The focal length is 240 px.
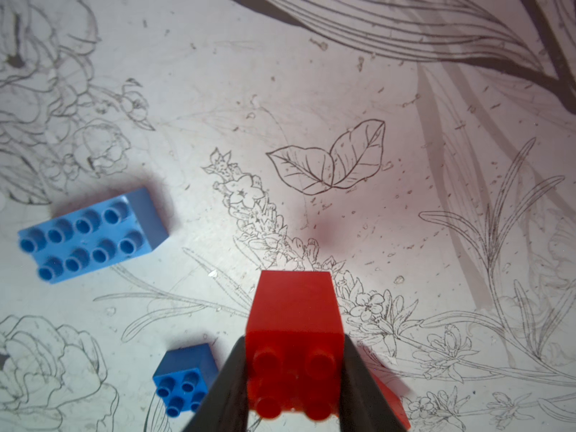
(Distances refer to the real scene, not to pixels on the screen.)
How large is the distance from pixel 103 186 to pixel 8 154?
5.2 centimetres

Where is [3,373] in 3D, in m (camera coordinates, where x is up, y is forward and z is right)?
(-0.107, 0.183, -0.207)

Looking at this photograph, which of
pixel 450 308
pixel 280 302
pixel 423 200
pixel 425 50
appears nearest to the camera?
pixel 280 302

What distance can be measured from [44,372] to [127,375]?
2.34 inches

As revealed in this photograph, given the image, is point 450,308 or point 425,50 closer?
point 425,50

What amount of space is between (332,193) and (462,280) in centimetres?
10.4

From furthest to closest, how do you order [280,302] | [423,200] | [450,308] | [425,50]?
[450,308] → [423,200] → [425,50] → [280,302]

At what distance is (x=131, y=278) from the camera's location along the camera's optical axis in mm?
159

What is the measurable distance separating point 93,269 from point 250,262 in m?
0.085

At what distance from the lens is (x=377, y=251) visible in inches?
6.01

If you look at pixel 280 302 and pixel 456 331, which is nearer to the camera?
pixel 280 302

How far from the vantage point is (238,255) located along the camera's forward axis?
154mm

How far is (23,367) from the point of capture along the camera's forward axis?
0.181 metres

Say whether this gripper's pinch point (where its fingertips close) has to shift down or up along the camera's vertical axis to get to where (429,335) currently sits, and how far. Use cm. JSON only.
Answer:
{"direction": "down", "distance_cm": 3.0}

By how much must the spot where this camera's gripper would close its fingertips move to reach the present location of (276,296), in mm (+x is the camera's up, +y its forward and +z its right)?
(20, 0, -7)

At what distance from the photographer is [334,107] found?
0.423 feet

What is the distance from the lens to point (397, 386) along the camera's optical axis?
0.605ft

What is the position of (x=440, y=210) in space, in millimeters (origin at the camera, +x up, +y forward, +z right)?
(3, 145, 92)

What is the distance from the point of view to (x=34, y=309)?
0.547 feet

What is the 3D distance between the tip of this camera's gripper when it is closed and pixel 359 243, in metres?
0.077

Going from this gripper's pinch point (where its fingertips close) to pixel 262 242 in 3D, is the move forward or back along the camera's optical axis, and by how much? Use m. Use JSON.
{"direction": "forward", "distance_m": 0.055}

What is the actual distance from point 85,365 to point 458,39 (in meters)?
0.302

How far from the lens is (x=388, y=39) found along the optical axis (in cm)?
12.0

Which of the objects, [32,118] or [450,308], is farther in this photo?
[450,308]

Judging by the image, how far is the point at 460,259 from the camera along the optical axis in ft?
0.506

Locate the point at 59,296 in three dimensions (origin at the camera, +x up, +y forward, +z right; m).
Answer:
(-0.049, 0.164, -0.150)
